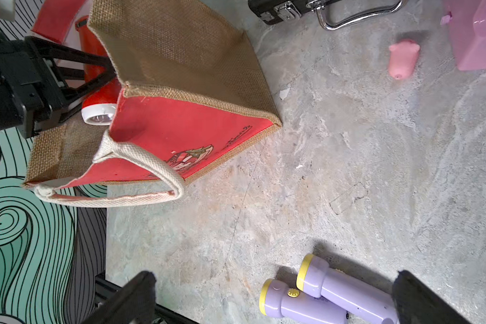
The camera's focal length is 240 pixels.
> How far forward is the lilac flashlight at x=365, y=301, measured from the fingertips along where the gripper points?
Approximately 121 millimeters.
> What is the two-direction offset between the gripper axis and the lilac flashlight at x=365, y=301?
Right: 115 millimeters and down: 195 millimeters.
